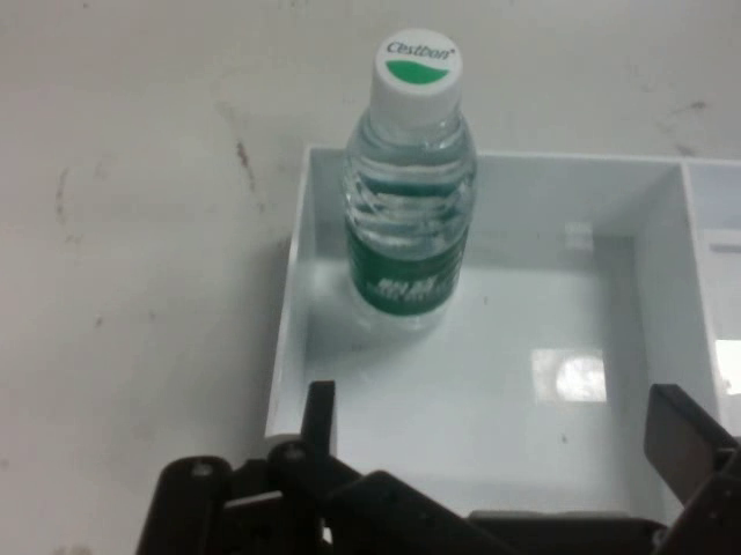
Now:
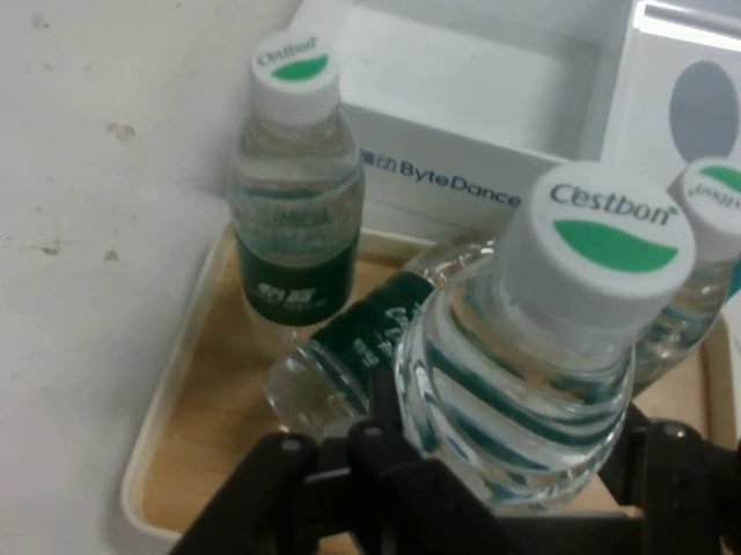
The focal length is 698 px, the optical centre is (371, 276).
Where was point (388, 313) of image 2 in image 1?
out of view
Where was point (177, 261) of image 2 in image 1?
out of view
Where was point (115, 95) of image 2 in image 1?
[72, 498]
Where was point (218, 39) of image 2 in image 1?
[180, 366]
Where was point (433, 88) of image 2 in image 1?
[460, 364]
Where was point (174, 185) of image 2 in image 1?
out of view
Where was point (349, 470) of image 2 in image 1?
moved
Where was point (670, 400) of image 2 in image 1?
out of view
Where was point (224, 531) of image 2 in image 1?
on the gripper
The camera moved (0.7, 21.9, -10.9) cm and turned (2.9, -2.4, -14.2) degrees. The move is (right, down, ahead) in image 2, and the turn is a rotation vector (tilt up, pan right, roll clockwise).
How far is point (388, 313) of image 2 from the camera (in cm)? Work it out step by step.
Same point in image 1: out of view, so can't triangulate
Depth by eye ~ 33.9 cm
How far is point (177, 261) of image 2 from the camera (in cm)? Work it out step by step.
Same point in image 1: out of view, so can't triangulate
Depth by eye ~ 42.1 cm
